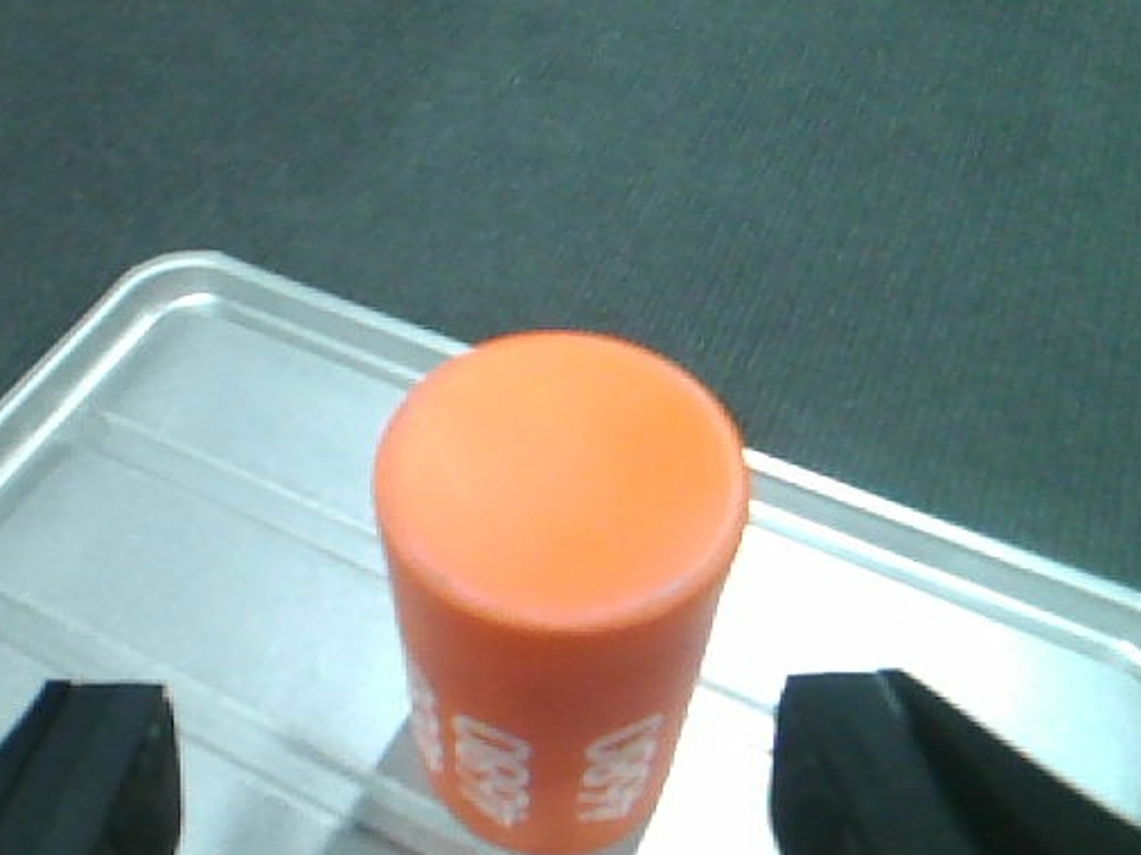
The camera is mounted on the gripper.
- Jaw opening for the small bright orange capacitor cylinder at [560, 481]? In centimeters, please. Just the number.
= 4
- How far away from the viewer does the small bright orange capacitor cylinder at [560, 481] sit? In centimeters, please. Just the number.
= 14
